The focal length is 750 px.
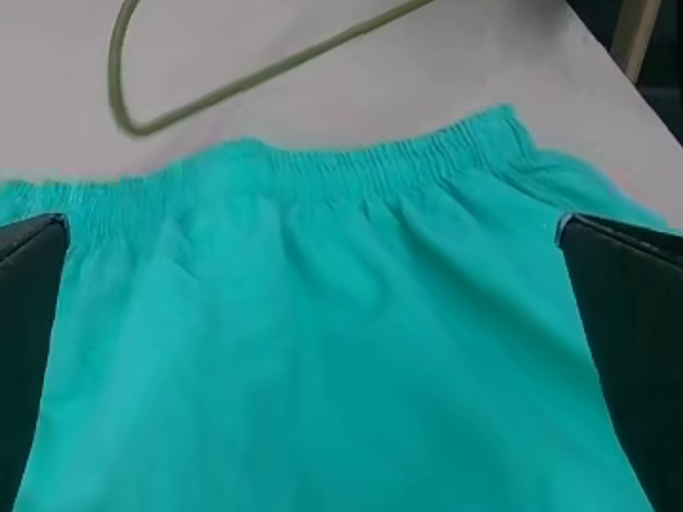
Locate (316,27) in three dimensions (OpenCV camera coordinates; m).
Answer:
(-0.014, -0.121, 0.390)

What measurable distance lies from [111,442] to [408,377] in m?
0.093

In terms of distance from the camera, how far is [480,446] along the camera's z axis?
228 millimetres

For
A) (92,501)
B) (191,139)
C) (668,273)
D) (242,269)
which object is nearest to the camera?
(668,273)

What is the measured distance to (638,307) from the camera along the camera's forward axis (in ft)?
0.297

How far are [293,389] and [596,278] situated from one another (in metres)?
0.150

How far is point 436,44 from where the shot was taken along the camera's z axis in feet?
1.236

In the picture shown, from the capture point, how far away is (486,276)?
25.6 centimetres

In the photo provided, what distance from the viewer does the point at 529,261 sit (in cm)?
25.9

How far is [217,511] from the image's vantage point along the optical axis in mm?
212

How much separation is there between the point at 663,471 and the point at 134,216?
228mm

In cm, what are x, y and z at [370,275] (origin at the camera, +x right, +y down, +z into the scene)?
(0.9, 0.6, 26.4)

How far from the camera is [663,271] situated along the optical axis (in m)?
0.086

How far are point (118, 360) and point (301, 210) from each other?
0.292ft

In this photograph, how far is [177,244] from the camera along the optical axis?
0.263 m

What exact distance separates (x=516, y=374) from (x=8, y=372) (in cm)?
18.7

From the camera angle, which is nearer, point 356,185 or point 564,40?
point 356,185

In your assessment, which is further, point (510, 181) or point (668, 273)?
point (510, 181)

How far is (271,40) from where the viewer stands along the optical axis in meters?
0.384

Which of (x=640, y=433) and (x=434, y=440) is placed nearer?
(x=640, y=433)

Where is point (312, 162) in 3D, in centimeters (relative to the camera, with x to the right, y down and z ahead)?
(-1.2, -3.7, 29.8)

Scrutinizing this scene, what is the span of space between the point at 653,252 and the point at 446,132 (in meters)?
0.222

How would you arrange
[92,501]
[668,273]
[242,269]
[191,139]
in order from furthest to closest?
1. [191,139]
2. [242,269]
3. [92,501]
4. [668,273]
